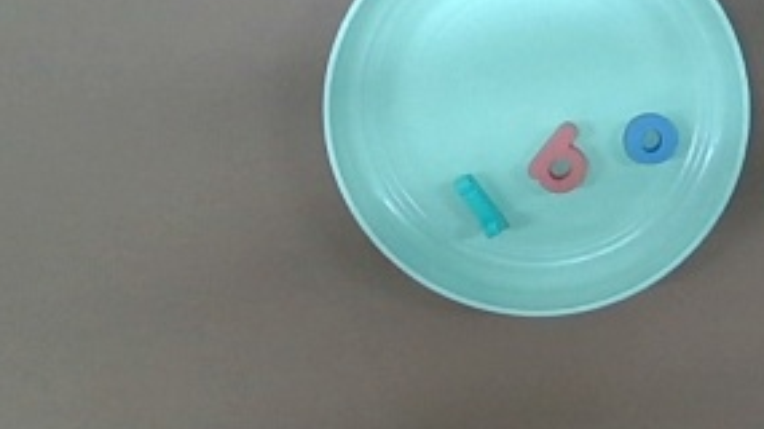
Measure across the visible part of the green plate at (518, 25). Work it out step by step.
Physical span ≈ 19.8 cm
Opposite edges: (325, 109), (749, 109)
Span in pixels = 749 - 325 = 424 px
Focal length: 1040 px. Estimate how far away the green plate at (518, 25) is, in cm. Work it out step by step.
Depth = focal length * physical span / span in pixels = 1040 * 19.8 / 424 = 48.6 cm
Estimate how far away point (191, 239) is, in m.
0.530
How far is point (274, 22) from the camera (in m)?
0.502
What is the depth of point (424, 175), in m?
0.512
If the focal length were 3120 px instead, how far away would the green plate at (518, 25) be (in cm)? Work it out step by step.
Depth = focal length * physical span / span in pixels = 3120 * 19.8 / 424 = 145.7 cm
